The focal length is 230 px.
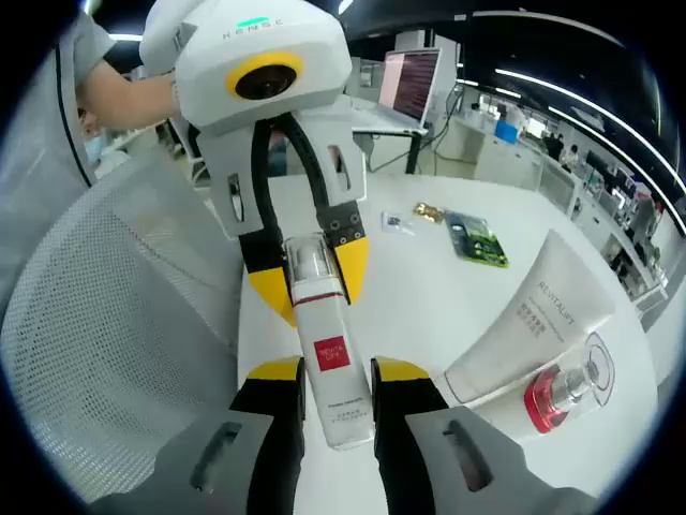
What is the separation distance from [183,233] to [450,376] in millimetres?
312

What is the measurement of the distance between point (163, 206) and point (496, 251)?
1.718 ft

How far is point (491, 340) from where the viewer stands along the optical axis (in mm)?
123

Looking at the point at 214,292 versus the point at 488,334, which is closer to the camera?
the point at 488,334

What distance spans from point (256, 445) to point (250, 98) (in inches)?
4.47

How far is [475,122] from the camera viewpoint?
231.1 centimetres

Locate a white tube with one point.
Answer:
(536, 323)

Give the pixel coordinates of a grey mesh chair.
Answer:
(118, 323)

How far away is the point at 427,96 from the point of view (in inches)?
16.81

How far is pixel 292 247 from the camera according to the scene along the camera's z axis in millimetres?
128

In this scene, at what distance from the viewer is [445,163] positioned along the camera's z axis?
9.297 feet

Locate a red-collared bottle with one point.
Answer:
(562, 392)

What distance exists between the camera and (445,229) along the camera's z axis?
403 millimetres

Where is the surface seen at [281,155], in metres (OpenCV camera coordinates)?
(-0.429, -0.766, 1.524)

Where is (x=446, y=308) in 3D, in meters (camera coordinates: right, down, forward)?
(0.140, 0.065, 0.270)

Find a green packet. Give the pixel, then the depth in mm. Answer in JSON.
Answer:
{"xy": [477, 238], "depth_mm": 383}

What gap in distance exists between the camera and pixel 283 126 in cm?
11.3

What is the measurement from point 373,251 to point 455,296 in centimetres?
13.8

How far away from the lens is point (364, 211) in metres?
0.422

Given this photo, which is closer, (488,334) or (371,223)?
(488,334)

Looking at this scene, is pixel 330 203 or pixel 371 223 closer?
pixel 330 203
